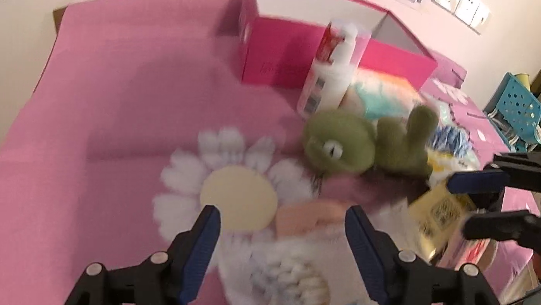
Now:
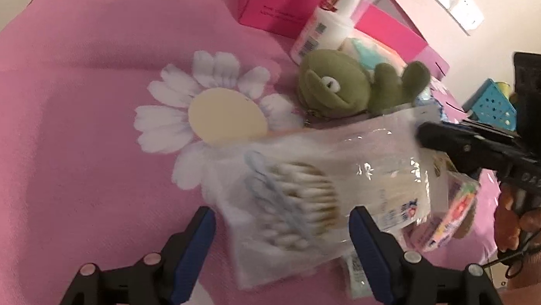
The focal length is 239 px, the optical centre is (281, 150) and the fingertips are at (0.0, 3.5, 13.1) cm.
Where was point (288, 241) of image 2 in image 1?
out of view
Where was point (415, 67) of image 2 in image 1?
[420, 113]
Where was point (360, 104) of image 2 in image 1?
[365, 164]
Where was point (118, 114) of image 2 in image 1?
[137, 207]
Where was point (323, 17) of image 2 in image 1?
[321, 72]
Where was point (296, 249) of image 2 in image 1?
out of view
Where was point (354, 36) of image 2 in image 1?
[358, 81]
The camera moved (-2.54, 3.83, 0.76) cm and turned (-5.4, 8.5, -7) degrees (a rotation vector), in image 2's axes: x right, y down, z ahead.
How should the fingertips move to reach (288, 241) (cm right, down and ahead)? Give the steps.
In image 1: out of view, so can't triangulate
Depth ~ 12.2 cm
Right of the camera ~ 0.4 cm
Down from the camera ~ 4.9 cm
From the fingertips = (right, down, depth) - fingertips = (0.4, 4.9, 12.2) - (0.0, 3.5, 13.1) = (0.4, 1.4, -0.9) cm
Is that point where the fingertips would close? maybe
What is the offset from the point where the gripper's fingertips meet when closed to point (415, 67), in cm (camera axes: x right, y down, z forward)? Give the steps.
In image 1: (420, 113)
Lens distortion: too large to triangulate
Depth ~ 17.8 cm
Right of the camera ~ 11.9 cm
Down from the camera ~ -7.3 cm
From the fingertips = (right, down, depth) - fingertips = (11.9, -7.3, 17.8) - (0.0, 3.5, 13.1) = (11.9, -10.8, 4.7) cm
Is that point where the fingertips would close? no
